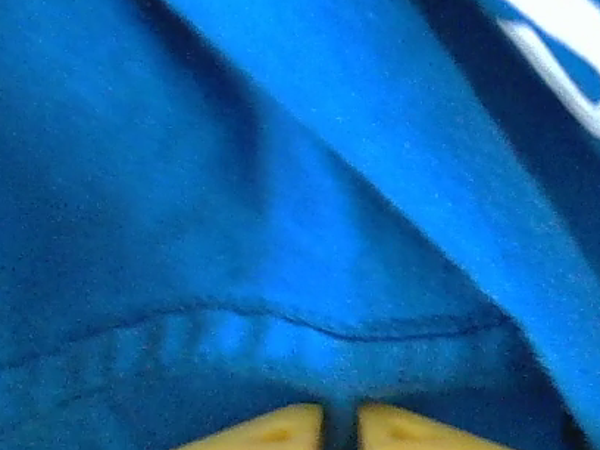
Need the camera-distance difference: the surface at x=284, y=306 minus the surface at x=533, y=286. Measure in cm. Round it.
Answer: The surface at x=284, y=306 is 2 cm farther back.
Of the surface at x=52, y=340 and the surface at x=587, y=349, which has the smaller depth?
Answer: The surface at x=587, y=349 is nearer.
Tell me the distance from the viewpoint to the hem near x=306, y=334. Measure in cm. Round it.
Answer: It's roughly 9 cm from the lens.
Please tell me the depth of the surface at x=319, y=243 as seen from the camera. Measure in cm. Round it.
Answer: That's 8 cm.
